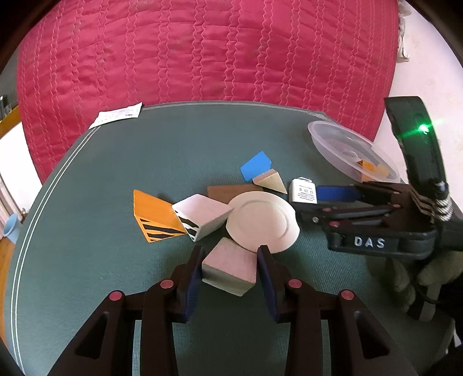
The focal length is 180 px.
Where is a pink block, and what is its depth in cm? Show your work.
Pixel: (230, 267)
Opposite edges: (206, 255), (255, 280)
Apparent size = √((255 − 206)² + (280 − 255)²) = 55 px
Actual size ≈ 3.4 cm
Distance from the camera = focal length × actual size / apparent size = 180 × 3.4 / 55 = 11.1 cm
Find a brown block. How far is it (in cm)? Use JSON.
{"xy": [224, 192], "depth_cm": 17.8}
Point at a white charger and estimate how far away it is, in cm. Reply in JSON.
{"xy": [303, 191], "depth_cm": 18.2}
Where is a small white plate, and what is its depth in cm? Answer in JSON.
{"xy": [262, 221], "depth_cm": 14.8}
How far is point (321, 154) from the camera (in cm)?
27.8
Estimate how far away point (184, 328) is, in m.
0.099
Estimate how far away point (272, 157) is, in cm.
26.3
